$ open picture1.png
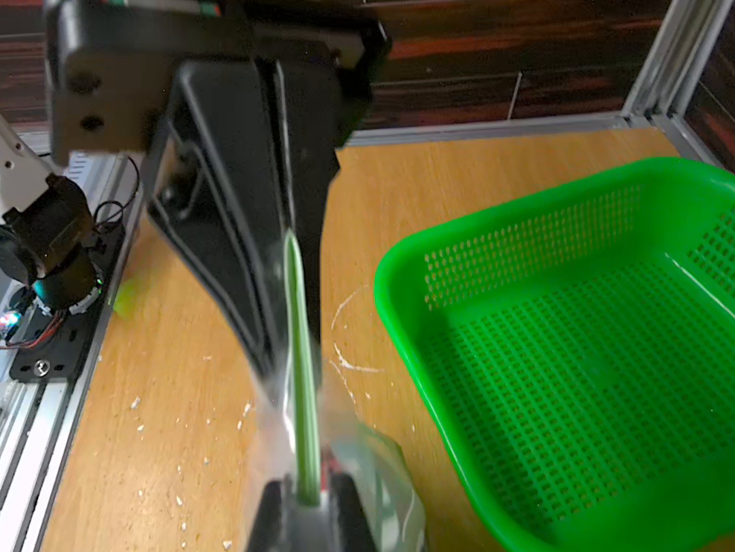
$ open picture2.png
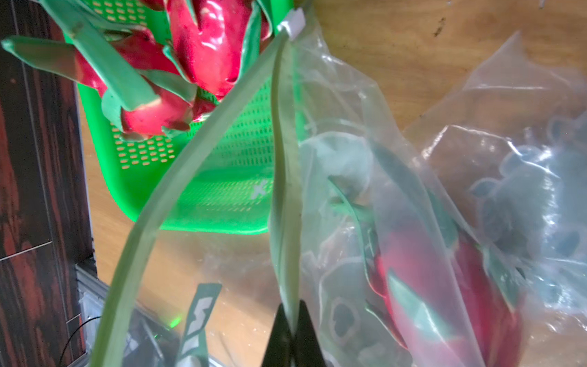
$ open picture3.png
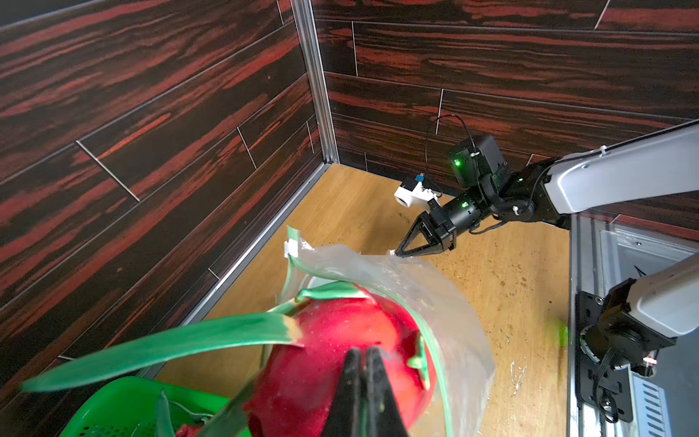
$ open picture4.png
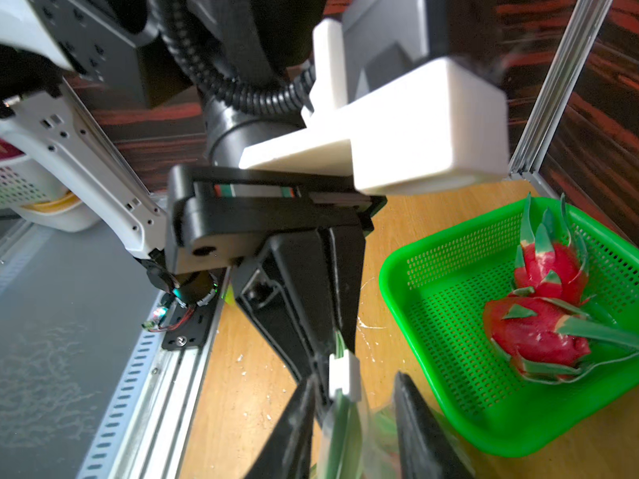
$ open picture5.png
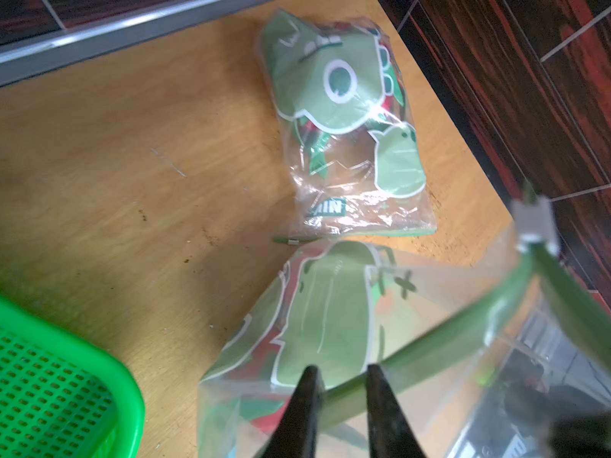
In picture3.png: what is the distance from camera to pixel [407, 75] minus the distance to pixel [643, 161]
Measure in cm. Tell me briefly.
About 33.5 cm further away.
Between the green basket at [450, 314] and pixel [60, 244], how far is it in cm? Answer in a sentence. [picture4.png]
It comes to 87.3 cm.
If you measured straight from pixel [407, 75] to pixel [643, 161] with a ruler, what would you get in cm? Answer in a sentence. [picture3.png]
The distance is about 46.0 cm.
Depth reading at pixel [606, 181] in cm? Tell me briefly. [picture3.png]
Depth: 27.3 cm.
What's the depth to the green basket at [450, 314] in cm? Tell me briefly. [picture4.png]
Looks like 43.2 cm.
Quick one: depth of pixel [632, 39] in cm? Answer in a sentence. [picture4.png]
The camera is 38.3 cm from pixel [632, 39].
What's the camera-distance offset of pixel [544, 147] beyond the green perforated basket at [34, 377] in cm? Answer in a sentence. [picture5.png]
It's 14.4 cm deeper.
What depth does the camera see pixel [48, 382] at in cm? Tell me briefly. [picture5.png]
Approximately 27.9 cm.
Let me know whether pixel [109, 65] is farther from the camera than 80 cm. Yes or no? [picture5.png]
No.
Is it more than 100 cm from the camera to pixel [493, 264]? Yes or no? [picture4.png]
No.
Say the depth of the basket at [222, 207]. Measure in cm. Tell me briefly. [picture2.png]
Looks like 24.0 cm.
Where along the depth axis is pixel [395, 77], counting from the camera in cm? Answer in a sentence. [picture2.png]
It's about 22.3 cm away.
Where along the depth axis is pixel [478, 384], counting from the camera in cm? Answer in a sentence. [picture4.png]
I'd estimate 36.6 cm.
